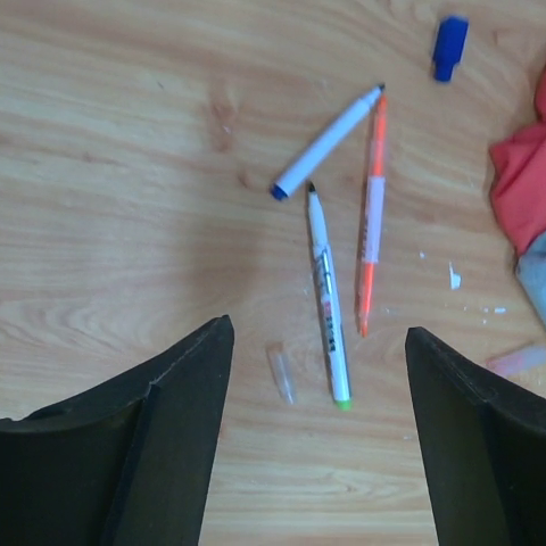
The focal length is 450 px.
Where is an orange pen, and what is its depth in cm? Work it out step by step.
Pixel: (377, 171)
Opposite edges: (364, 336), (383, 94)
Size in the image = √((383 − 364)² + (336 − 94)²) = 243 px
Actual size ≈ 13.9 cm
Depth = focal length × actual size / size in the image = 450 × 13.9 / 243 = 25.7 cm
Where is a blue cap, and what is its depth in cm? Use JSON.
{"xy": [453, 29], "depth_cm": 24.5}
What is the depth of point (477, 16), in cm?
25.8
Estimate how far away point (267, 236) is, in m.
0.246
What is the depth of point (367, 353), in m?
0.273
